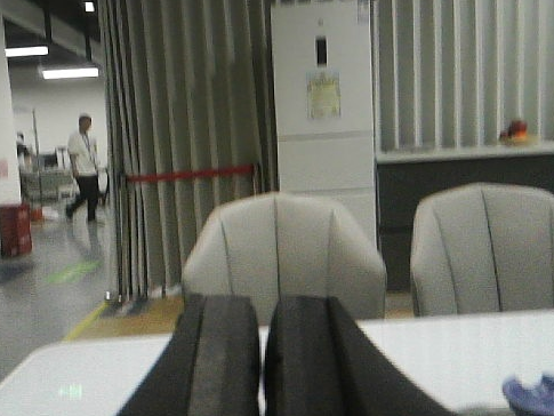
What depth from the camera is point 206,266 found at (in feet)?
4.29

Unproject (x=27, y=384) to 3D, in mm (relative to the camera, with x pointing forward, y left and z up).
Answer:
(700, 310, -219)

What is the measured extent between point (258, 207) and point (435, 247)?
0.44 metres

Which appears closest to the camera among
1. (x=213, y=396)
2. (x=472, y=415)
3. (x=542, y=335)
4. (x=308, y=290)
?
(x=213, y=396)

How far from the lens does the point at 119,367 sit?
0.76m

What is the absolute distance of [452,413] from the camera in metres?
0.08

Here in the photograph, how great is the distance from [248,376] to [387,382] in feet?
0.07

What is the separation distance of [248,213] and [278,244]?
0.356ft

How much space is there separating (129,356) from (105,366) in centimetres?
4.0

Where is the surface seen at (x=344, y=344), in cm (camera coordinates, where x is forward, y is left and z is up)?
(9.7, -1.2, -2.3)

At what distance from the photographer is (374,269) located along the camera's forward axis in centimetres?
129.5

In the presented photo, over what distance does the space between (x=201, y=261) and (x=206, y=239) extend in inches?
2.64

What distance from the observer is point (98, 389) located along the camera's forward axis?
0.68 meters

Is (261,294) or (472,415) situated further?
(261,294)

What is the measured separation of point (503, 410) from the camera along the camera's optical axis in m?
0.43

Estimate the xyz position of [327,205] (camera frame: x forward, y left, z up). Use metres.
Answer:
(1.421, -0.127, 0.007)

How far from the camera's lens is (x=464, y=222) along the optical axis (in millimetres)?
1391

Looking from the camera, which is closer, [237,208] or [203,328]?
[203,328]

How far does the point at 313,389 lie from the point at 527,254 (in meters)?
1.41

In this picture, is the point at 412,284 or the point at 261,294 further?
the point at 261,294

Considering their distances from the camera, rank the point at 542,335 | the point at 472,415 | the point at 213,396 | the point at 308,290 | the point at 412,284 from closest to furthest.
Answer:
the point at 213,396
the point at 472,415
the point at 542,335
the point at 412,284
the point at 308,290

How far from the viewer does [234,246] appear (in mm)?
1380

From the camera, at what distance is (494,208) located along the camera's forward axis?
4.636 ft
